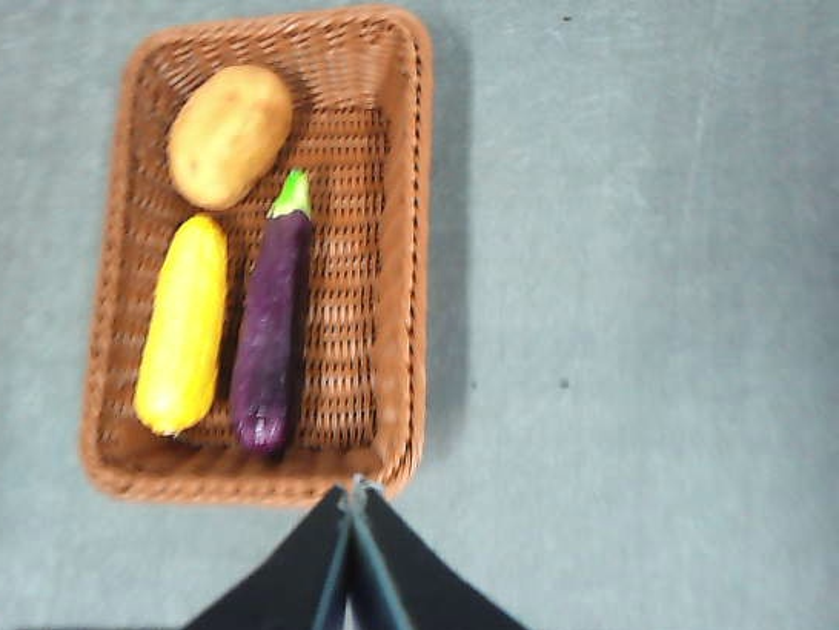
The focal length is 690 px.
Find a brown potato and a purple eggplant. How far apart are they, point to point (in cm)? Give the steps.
Brown potato: at (228, 134), depth ~ 40.5 cm
Purple eggplant: at (268, 323), depth ~ 39.4 cm
Gap in the image plane ~ 11.3 cm
Depth gap = 40.5 - 39.4 = 1.1 cm
Distance = sqrt(gap in the image plane**2 + depth gap**2) = sqrt(11.3**2 + 1.1**2) = 11.4 cm
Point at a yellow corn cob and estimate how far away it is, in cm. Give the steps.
Position in the image: (182, 323)
Edges: (166, 436), (207, 215)
Apparent size = sqrt((207 - 166)**2 + (436 - 215)**2) = 225 px
Real size ~ 13.7 cm
Distance = focal length * real size / apparent size = 690 * 13.7 / 225 = 42.0 cm
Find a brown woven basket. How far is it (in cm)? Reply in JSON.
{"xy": [386, 231], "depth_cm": 41.8}
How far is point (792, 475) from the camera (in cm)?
37.8
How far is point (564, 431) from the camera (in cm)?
40.4
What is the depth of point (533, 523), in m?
0.397
